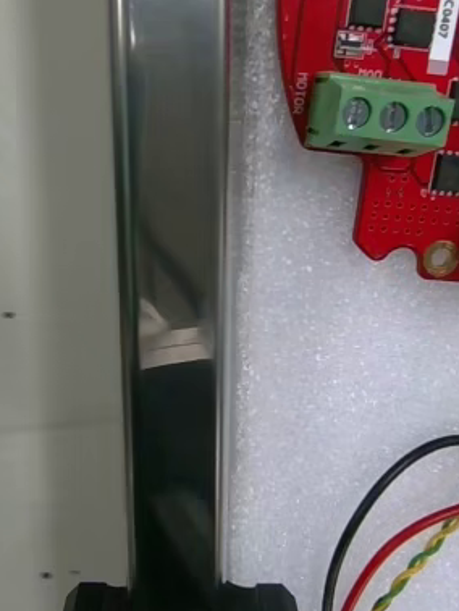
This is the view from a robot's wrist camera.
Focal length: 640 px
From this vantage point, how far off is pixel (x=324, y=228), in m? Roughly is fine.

0.16

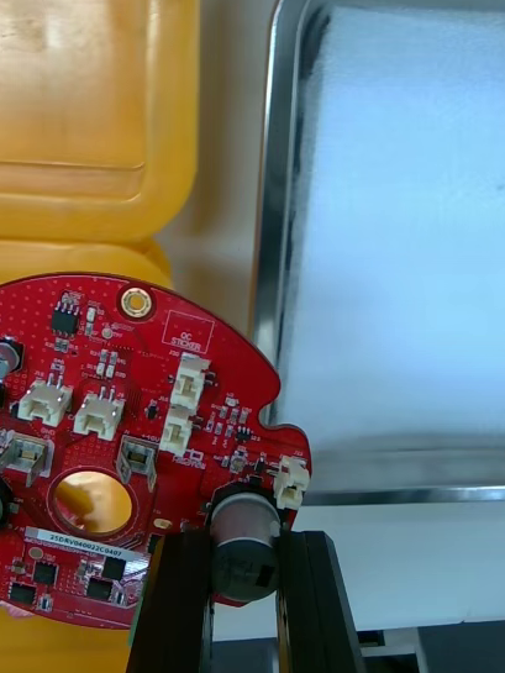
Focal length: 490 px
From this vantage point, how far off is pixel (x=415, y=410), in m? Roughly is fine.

0.28

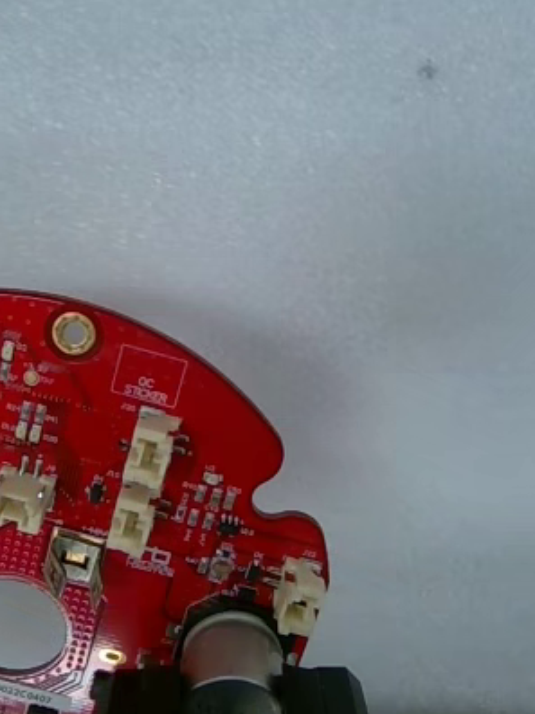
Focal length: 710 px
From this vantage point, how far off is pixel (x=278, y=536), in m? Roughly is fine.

0.11

